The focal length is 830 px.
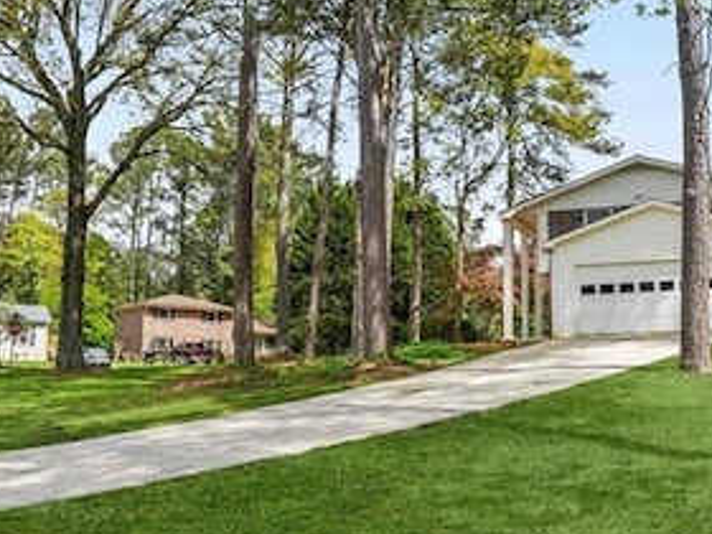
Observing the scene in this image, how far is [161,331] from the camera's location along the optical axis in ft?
147

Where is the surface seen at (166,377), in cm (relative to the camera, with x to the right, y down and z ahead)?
(-379, 229, 1789)

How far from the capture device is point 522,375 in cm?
1218

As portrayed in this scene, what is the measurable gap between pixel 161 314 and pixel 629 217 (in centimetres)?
3076

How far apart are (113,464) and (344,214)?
23.2 metres

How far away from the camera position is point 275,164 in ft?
84.1

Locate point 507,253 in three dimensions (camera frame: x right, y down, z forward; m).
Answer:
(3.99, -0.37, 21.25)

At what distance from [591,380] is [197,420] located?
195 inches

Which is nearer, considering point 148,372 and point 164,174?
point 148,372

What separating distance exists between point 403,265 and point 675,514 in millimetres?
23113

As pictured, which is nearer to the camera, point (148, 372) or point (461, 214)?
point (148, 372)

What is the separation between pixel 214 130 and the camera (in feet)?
72.1

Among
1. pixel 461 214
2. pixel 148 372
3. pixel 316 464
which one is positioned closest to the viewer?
pixel 316 464

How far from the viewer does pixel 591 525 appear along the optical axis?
478 cm

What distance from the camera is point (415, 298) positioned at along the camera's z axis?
23.2 metres

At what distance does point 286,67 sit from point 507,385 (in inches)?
567

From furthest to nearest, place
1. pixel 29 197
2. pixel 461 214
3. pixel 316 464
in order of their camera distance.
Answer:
1. pixel 29 197
2. pixel 461 214
3. pixel 316 464

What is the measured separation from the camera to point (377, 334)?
45.6 feet

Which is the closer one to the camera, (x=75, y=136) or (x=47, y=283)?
(x=75, y=136)

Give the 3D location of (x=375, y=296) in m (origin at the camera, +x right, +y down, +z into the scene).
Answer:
(0.37, 0.49, 13.85)

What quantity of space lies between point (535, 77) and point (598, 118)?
10.6 ft

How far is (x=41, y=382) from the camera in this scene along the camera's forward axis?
18.7 m

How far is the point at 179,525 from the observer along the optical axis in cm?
539
